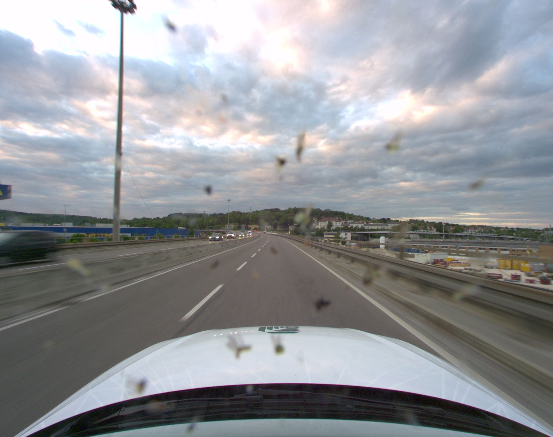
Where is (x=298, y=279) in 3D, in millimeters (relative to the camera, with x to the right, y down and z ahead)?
(720, 1934, 7979)

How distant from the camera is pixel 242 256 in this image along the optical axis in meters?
16.6

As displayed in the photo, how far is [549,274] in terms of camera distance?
49.9m

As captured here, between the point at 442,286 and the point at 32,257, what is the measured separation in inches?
639

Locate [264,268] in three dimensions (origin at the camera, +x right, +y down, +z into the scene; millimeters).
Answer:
(-504, 2115, 10695)

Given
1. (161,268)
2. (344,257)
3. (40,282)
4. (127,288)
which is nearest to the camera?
(40,282)

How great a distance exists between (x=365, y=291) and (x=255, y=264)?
648cm

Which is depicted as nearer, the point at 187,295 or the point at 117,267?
the point at 187,295

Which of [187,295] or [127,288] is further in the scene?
[127,288]

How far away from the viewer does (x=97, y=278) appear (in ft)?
25.7

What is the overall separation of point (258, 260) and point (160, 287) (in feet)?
22.3

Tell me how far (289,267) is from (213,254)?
29.9 feet

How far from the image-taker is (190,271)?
10227 millimetres

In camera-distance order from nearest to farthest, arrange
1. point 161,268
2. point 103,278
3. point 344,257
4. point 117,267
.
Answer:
point 103,278 < point 117,267 < point 161,268 < point 344,257

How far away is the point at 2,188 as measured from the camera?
5808 cm

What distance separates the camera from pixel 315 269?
1013 cm

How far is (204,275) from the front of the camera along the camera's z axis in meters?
9.07

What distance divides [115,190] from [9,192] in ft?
166

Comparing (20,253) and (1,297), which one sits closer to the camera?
(1,297)

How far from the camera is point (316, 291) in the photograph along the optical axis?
6.36 meters

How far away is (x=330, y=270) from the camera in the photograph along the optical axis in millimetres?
9865

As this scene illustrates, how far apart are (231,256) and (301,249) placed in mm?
8601

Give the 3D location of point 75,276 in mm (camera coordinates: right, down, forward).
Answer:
(-5707, 1632, 7031)
